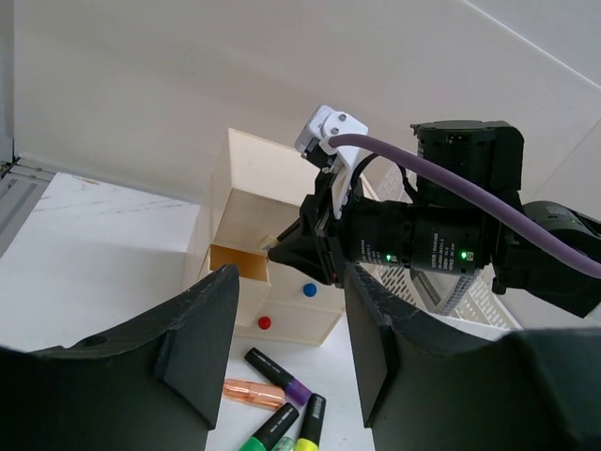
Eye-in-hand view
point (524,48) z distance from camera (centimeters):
73
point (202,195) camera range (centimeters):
79
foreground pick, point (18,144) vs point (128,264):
point (128,264)
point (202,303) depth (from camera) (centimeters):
10
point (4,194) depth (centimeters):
59
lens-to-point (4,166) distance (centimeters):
64
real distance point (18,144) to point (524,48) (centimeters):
98
